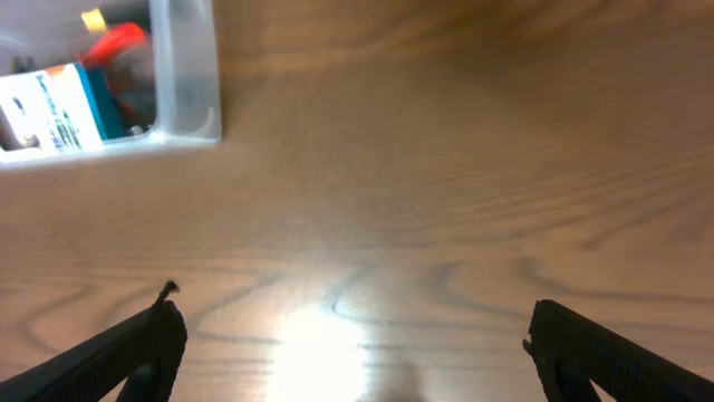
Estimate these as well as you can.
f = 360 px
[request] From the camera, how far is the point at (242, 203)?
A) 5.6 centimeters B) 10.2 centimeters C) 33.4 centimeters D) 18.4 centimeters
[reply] C
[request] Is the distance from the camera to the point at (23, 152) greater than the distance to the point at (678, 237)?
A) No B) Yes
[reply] B
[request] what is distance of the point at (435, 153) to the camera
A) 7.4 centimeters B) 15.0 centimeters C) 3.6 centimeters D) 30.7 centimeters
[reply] D
